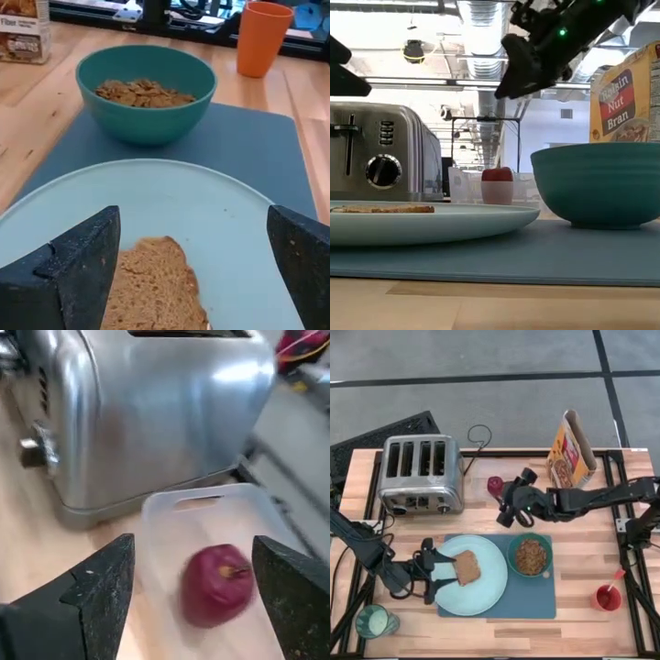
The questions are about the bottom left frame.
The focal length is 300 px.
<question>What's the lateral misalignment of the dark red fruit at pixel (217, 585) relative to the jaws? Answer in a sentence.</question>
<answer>I need to move sideways to line up with the dark red fruit at pixel (217, 585), and the move is 1 inch right.</answer>
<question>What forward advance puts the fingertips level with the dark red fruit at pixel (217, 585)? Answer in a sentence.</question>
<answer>The dark red fruit at pixel (217, 585) lies ahead of the gripper tips, along the gripper axis, by 4 inches.</answer>
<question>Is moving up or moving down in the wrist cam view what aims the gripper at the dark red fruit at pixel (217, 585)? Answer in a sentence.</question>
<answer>Seen from the hand camera, aiming at the dark red fruit at pixel (217, 585) calls for a shift down.</answer>
